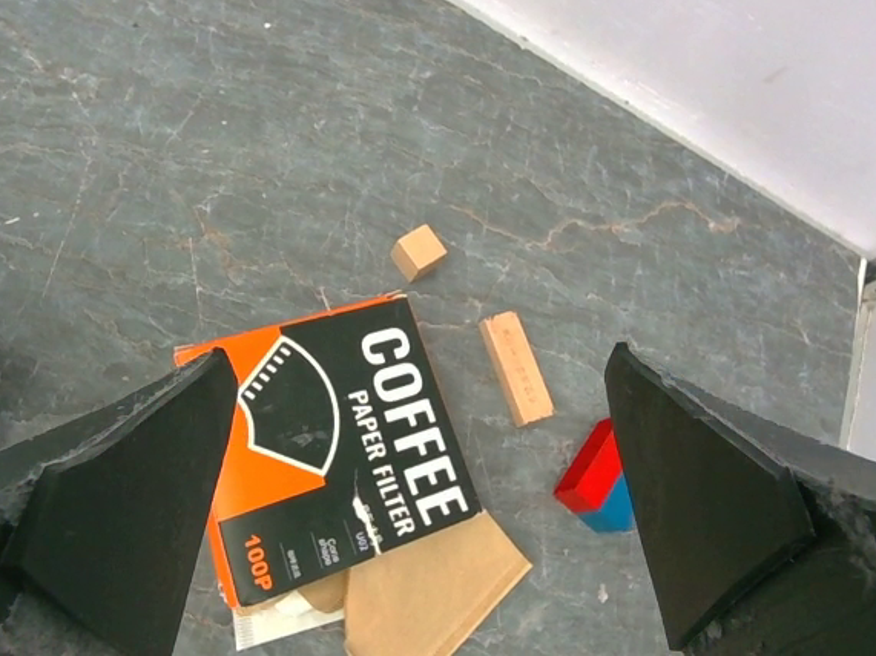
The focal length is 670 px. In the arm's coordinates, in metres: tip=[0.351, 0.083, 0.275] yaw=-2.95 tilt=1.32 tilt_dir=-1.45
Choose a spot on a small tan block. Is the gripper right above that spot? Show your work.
Small tan block: pixel (513, 357)
Spot straight below the gripper: (307, 488)
Gap right in the image: about 0.132 m
Gap up in the image: about 0.095 m
Image right, in the arm's axes = (cos(yaw), sin(yaw)) = (cos(-2.95), sin(-2.95)) = (-0.982, -0.190)
Image up, in the arm's axes = (-sin(yaw), cos(yaw)) = (0.190, -0.982)
Move = gap right * image right + gap up * image up = 0.132 * (-0.982, -0.190) + 0.095 * (0.190, -0.982) = (-0.112, -0.118) m
Target = tip + move = (0.351, 0.083) + (-0.112, -0.118) = (0.239, -0.035) m
Length of the move = sqrt((-0.112)^2 + (-0.118)^2) = 0.163 m
Lined up (within 0.02 m)? 0.163 >= 0.02, so no
